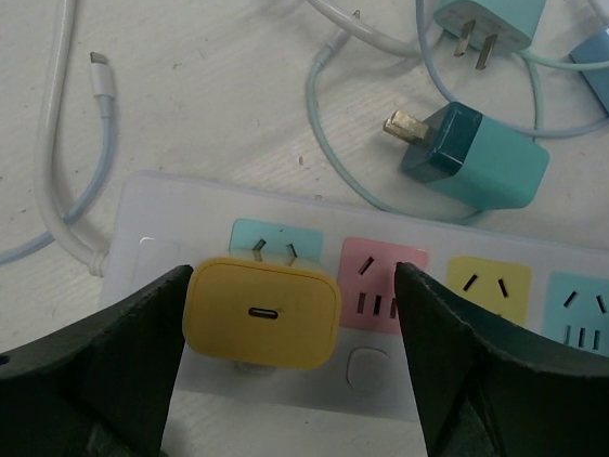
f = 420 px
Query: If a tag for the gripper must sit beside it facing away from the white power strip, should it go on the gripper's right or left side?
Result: Right.
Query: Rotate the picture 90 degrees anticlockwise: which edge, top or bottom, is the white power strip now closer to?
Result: Bottom.
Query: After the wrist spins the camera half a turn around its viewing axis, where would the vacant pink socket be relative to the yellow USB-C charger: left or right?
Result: Left.
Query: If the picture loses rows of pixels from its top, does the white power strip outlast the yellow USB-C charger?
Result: No.
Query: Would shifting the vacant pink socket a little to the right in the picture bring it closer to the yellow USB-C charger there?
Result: No.
